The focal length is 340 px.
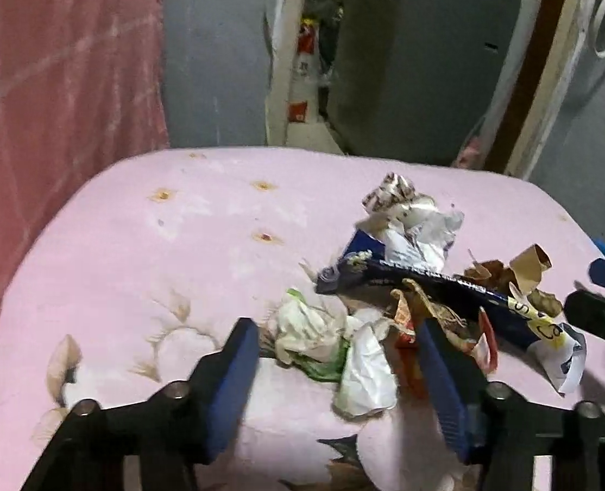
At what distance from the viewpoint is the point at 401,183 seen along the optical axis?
0.196 m

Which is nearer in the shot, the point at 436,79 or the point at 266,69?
the point at 266,69

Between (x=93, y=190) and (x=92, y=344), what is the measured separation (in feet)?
0.439

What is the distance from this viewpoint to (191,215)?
0.623 feet

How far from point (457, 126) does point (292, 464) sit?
4.170 ft

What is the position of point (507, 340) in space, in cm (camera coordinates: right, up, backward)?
(10.3, -4.9, -14.1)

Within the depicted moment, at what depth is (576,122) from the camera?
0.672 metres

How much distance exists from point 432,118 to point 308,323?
1.155 m

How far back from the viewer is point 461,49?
2.905 feet

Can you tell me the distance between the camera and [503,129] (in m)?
0.842

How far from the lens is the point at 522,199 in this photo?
0.866ft

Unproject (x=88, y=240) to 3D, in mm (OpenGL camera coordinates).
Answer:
(-127, 2, -167)

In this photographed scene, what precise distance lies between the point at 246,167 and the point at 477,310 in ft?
0.587

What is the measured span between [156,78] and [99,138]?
204mm

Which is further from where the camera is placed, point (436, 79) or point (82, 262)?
point (436, 79)

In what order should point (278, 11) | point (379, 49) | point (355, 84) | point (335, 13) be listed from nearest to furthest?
point (278, 11) → point (379, 49) → point (355, 84) → point (335, 13)

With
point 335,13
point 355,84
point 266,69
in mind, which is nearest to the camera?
point 266,69

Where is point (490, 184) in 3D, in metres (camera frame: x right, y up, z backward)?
(0.180, 0.059, -0.282)

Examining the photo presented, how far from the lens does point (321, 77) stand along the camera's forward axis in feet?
4.699

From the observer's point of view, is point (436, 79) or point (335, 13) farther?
point (335, 13)

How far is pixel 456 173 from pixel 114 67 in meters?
0.382

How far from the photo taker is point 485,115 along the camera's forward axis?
3.519 ft

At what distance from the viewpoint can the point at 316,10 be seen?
1.277m
